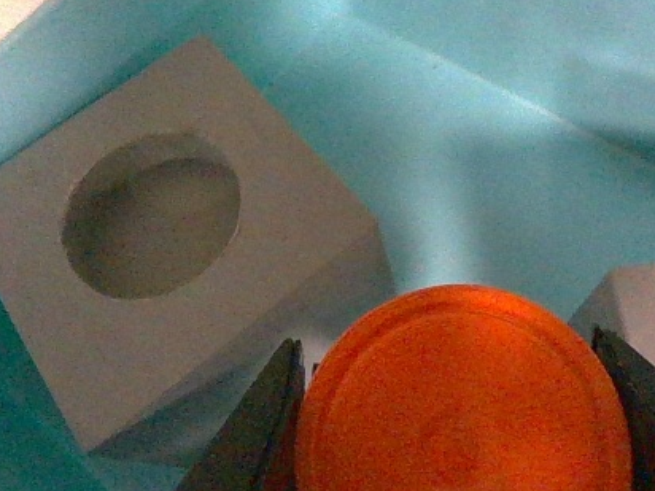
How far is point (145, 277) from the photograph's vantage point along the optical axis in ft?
0.558

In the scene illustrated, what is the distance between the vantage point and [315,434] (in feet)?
0.279

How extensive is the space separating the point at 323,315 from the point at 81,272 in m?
0.063

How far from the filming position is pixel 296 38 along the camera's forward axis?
0.910 ft

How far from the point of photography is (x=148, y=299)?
0.523 feet

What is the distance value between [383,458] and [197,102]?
5.00 inches

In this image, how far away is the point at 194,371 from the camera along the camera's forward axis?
5.97 inches

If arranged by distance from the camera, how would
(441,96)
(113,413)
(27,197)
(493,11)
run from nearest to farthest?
(113,413) < (27,197) < (493,11) < (441,96)

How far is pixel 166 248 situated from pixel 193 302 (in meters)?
0.023

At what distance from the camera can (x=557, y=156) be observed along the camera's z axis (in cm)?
24.6

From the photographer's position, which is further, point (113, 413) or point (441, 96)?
point (441, 96)

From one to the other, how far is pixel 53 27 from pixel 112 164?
42mm

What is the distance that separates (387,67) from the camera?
0.901 ft

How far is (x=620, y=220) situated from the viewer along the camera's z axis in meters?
0.232

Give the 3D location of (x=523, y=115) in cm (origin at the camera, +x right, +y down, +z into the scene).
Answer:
(8.2, -5.4, 25.6)

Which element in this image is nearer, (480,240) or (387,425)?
(387,425)

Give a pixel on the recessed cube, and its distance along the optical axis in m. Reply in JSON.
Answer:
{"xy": [164, 239], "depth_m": 0.175}

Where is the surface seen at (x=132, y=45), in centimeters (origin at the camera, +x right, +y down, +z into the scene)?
(-6.3, -6.5, 20.5)
